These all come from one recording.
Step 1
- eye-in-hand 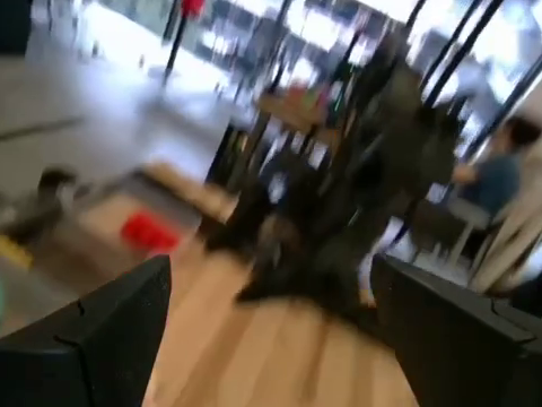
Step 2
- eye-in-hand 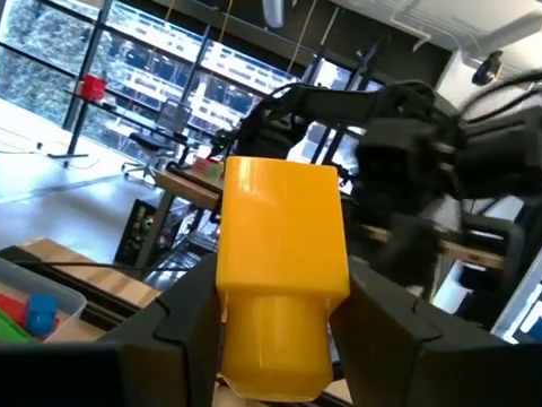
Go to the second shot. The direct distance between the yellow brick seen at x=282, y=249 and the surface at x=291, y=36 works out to 16 feet.
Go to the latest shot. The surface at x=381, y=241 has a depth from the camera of 1 foot.
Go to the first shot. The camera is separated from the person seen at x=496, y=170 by 7 feet.
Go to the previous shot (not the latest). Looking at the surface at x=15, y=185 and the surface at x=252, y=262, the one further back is the surface at x=15, y=185.
